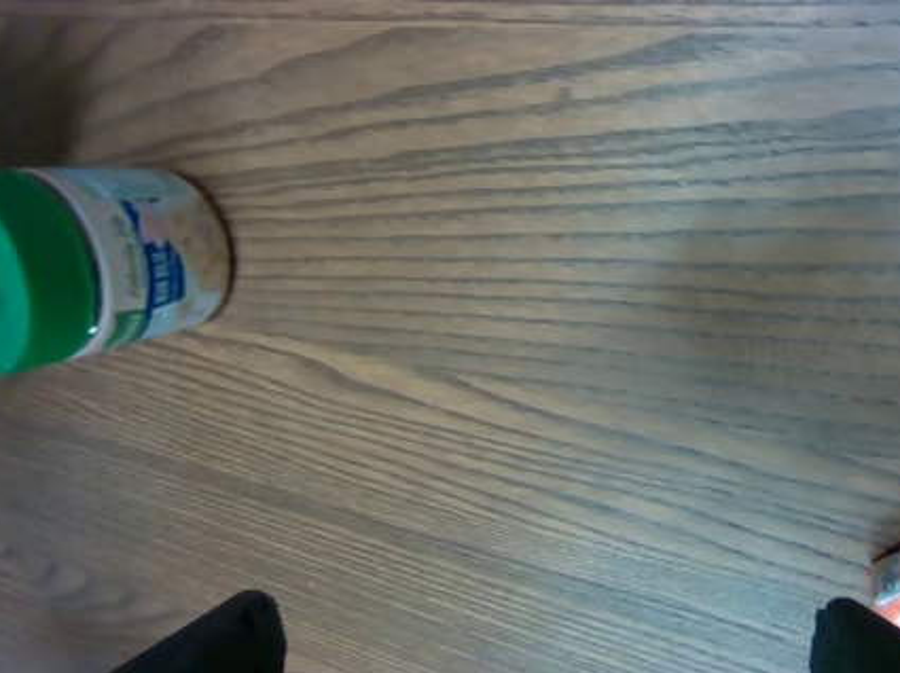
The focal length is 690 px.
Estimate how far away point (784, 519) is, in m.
0.229
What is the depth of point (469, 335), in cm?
25.3
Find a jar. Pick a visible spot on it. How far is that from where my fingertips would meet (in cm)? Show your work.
Where the fingertips would meet: at (552, 630), depth: about 9.5 cm
Jar: at (73, 257), depth: about 22.8 cm
Forward = object depth - fingertip depth = 22.8 - 9.5 = 13.3 cm
Right of the fingertips: about -16.1 cm
Down from the fingertips: about -7.5 cm
Distance = sqrt(forward^2 + right^2 + down^2) = sqrt(13.3^2 + (-16.1)^2 + (-7.5)^2) = 22.2 cm
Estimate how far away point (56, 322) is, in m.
0.228
